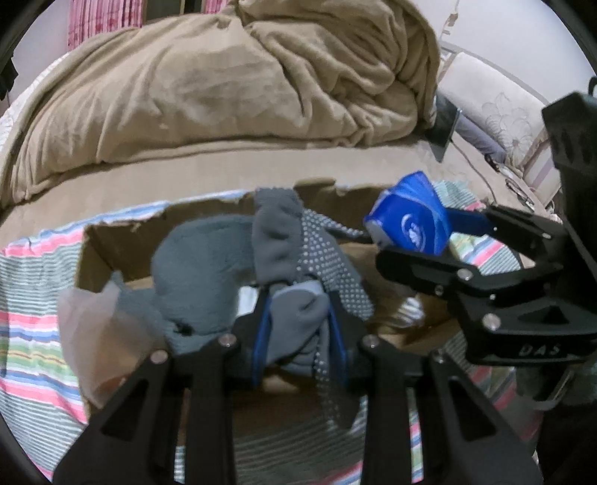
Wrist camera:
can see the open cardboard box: true
